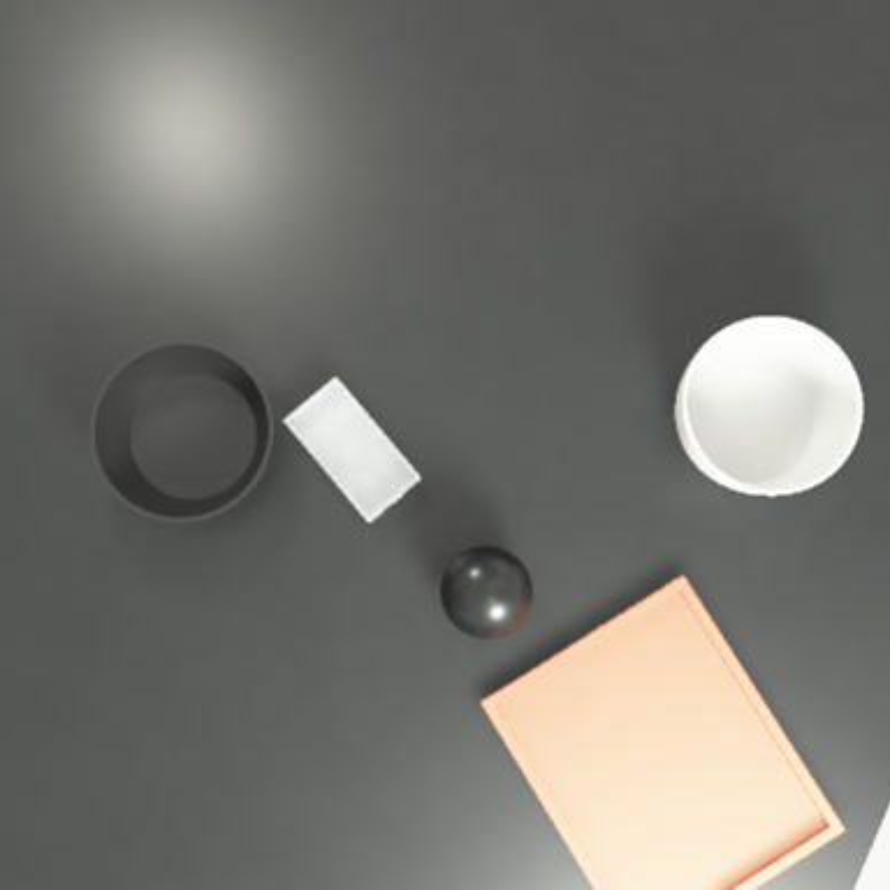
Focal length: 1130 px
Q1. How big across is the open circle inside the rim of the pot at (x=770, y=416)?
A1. 5 inches

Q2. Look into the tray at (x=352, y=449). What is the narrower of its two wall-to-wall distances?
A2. 2 inches

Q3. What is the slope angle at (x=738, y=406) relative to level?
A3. 0°

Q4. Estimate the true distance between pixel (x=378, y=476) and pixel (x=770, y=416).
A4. 12 inches

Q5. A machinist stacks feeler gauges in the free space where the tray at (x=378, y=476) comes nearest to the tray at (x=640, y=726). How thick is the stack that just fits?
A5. 6 inches

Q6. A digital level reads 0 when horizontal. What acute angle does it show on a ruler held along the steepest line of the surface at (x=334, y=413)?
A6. 0°

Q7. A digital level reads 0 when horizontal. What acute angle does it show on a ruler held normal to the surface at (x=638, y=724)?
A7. 90°

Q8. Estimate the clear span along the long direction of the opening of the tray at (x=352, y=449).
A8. 4 inches

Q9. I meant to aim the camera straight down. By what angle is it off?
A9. 6°

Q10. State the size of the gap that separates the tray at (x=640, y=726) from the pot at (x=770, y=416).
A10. 3 inches

